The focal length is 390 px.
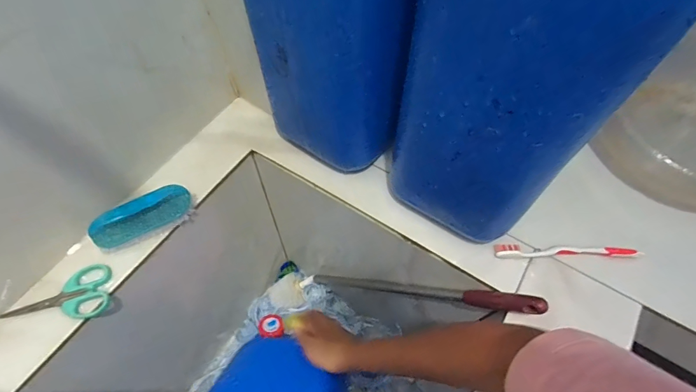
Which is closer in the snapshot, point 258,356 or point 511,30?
point 511,30

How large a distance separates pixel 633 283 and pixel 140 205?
0.612 meters

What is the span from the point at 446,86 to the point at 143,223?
0.402 meters

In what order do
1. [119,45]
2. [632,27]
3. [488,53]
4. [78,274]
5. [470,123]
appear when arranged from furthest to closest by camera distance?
[78,274], [119,45], [470,123], [488,53], [632,27]

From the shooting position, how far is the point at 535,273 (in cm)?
47.2

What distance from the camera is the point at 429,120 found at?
350 millimetres

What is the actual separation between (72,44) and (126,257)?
253 millimetres

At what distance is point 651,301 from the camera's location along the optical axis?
1.514ft

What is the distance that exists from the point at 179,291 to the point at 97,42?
0.393m

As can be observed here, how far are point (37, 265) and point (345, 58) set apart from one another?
1.450ft

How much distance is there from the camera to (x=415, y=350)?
15.93 inches

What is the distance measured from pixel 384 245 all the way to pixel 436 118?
0.277 m

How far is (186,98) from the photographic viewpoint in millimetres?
525

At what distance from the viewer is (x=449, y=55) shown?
28.6 centimetres

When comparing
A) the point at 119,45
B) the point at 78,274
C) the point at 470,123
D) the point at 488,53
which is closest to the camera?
the point at 488,53

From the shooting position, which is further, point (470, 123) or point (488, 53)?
point (470, 123)

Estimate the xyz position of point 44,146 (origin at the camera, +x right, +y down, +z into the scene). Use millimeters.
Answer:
(-317, -51, 403)

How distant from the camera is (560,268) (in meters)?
0.478

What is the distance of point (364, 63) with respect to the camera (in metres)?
0.404

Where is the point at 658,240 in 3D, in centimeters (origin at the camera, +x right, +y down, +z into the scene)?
(39.7, 5.7, 49.4)

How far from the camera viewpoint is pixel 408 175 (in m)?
0.444

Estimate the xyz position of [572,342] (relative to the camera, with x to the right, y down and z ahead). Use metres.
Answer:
(0.148, 0.096, 0.254)

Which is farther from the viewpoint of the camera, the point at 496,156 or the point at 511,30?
the point at 496,156
